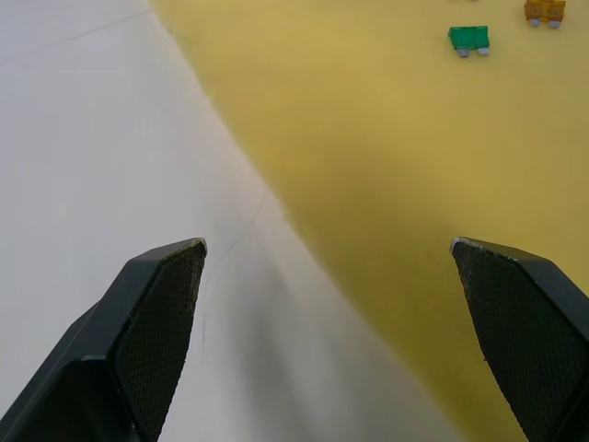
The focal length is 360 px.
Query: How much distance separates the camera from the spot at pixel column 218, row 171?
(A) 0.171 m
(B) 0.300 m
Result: A
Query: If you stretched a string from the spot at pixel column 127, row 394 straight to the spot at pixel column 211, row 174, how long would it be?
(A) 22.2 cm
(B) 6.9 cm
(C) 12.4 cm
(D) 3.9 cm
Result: C
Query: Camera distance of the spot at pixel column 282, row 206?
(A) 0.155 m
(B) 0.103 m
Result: A
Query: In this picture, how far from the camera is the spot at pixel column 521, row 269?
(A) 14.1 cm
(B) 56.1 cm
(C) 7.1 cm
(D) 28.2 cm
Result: C
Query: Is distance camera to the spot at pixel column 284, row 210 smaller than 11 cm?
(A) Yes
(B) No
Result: B
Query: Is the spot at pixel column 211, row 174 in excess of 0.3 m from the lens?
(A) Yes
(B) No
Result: B
